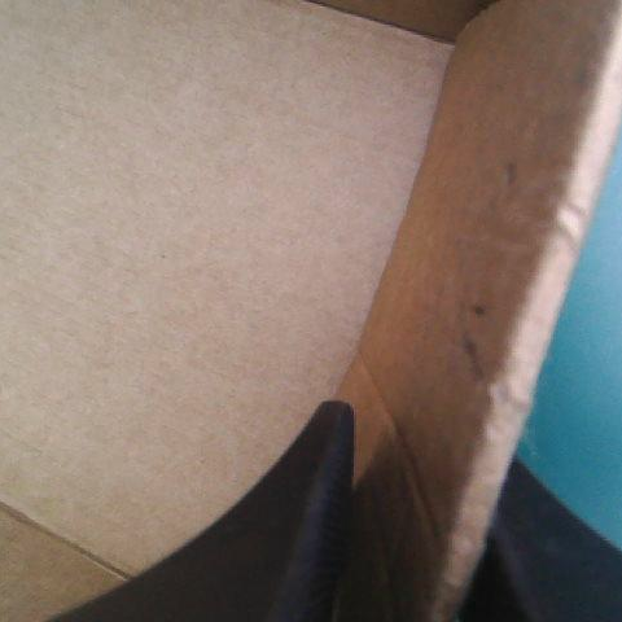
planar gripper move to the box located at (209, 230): left: 5.1 centimeters, up: 2.4 centimeters
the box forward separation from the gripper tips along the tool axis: 6.6 centimeters
